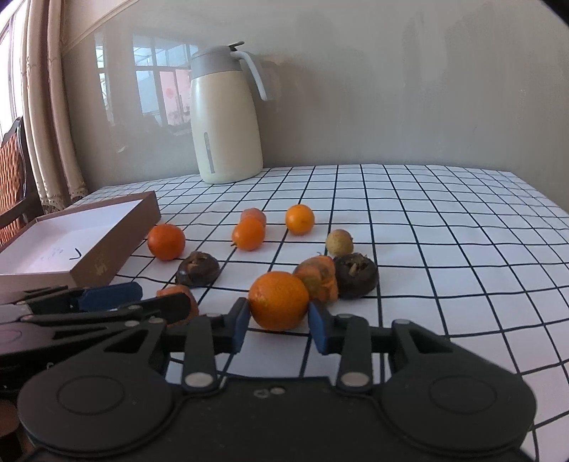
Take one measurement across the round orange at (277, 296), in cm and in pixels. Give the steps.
Actual span: about 3.3 cm
Edge pixels: (273, 271), (284, 329)
Span in the image = sqrt((284 - 273)^2 + (329 - 271)^2) = 59 px
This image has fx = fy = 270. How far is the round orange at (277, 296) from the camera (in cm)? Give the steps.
Distance = focal length * actual span / span in the image = 270 * 3.3 / 59 = 15.1 cm
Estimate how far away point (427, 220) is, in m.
0.287
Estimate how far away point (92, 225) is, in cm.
39.2
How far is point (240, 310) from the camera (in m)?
0.118
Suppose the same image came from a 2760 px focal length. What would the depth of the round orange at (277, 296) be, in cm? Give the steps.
Distance = focal length * actual span / span in the image = 2760 * 3.3 / 59 = 154.4 cm
